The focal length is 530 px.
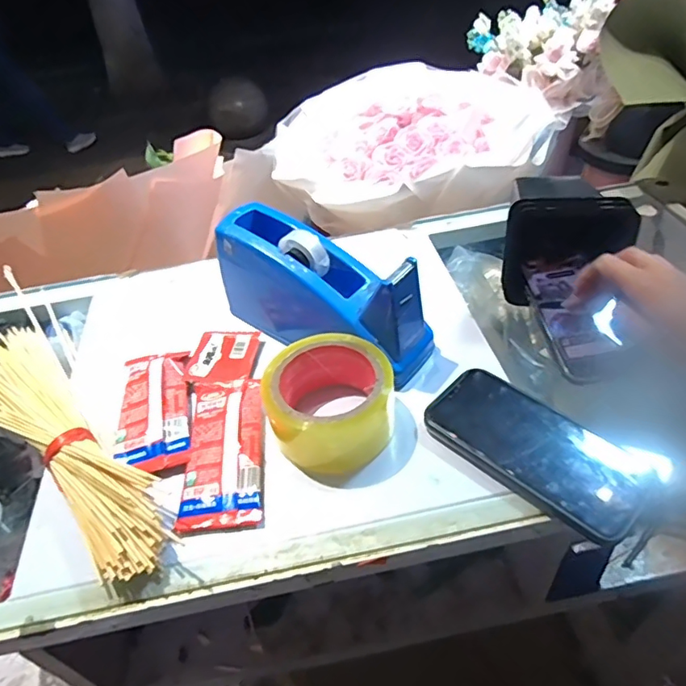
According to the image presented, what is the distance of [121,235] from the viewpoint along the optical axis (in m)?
0.82

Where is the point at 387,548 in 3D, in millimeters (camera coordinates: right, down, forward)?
(31, 141, 362)

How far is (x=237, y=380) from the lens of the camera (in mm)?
473

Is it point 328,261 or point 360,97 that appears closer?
point 328,261

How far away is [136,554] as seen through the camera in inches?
13.75

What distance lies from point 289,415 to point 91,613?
0.601ft

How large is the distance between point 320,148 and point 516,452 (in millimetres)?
717

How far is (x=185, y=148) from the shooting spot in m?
0.86

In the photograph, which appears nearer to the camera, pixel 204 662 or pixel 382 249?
pixel 204 662

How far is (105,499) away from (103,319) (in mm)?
259

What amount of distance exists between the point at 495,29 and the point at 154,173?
95.7 cm

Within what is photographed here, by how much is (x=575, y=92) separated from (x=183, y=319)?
1.21m

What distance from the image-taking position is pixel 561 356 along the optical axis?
45.7 centimetres

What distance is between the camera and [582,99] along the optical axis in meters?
1.31

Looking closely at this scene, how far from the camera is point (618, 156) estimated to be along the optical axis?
1.25 meters

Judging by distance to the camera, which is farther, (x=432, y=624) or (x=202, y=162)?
(x=202, y=162)

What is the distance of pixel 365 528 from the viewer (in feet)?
1.24

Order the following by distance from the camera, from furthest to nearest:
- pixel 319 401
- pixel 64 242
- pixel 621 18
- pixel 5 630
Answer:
pixel 64 242 > pixel 621 18 > pixel 319 401 > pixel 5 630

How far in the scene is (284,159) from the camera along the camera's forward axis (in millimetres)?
883

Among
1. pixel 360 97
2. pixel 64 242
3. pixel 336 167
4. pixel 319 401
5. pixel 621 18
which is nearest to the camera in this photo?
pixel 319 401

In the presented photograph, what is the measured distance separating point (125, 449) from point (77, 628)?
5.07 inches

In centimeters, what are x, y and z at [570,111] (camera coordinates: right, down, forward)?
(57.4, -58.4, 132.7)

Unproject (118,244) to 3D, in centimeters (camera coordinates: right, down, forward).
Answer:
(-35.3, -15.4, 82.5)
